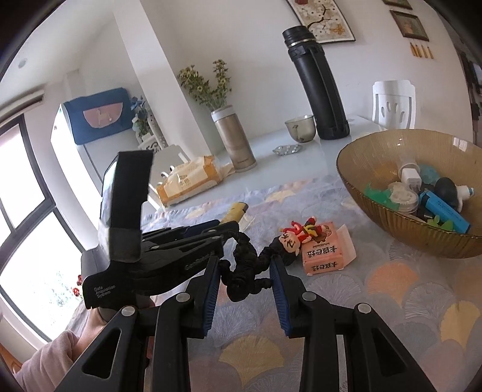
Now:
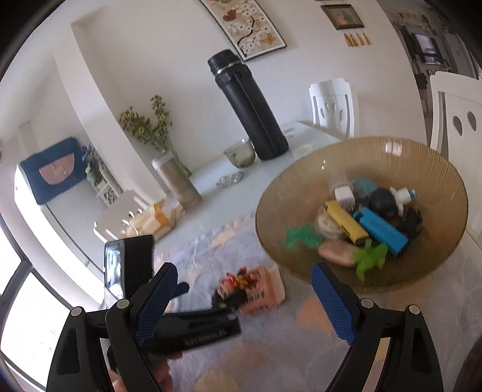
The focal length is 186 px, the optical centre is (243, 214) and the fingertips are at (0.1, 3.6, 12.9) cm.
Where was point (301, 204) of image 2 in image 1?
[371, 174]
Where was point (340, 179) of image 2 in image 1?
[409, 160]
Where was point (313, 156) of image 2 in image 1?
[386, 133]
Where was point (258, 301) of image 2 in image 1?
[327, 255]
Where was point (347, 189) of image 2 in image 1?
[415, 171]
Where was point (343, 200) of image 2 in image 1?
[412, 180]
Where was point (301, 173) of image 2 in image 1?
[373, 146]
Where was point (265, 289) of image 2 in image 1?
[335, 245]
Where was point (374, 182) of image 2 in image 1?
[438, 173]
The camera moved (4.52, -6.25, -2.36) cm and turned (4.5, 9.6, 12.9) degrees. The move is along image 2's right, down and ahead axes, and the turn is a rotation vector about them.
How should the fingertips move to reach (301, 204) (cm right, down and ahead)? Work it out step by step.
In image 1: (371, 174)
Lens distortion: too large to triangulate
Depth by eye ≈ 28.7 cm
Right of the camera ≈ 9.3 cm
Down from the camera ≈ -1.6 cm
Offset = (right, down, depth) - fingertips = (9.3, -1.6, 28.7) - (0.1, 3.6, 12.9) = (9.2, -5.2, 15.8) cm
If I closed now, would that point be between the fingertips? no
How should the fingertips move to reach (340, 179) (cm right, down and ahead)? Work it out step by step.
In image 1: (409, 160)
Lens distortion: too large to triangulate
Depth by eye ≈ 25.8 cm
Right of the camera ≈ 15.1 cm
Down from the camera ≈ -5.4 cm
Offset = (right, down, depth) - fingertips = (15.1, -5.4, 25.8) - (0.1, 3.6, 12.9) = (15.0, -9.0, 12.9) cm
If I closed now, would that point be between the fingertips? no
